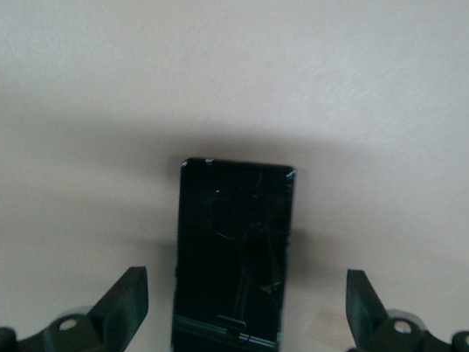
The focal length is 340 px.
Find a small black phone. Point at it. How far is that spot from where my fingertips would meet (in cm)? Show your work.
Where the fingertips would meet: pixel (249, 276), depth ≈ 16.4 cm
Small black phone: pixel (236, 204), depth ≈ 19.6 cm
Forward = object depth - fingertip depth = 19.6 - 16.4 = 3.2 cm
Right of the fingertips ≈ -1.0 cm
Down from the fingertips ≈ -3.0 cm
Distance = √(forward² + right² + down²) = √(3.2² + (-1.0)² + (-3.0)²) = 4.5 cm
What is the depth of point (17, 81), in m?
0.220
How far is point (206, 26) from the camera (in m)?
0.212
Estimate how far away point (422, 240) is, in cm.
21.8
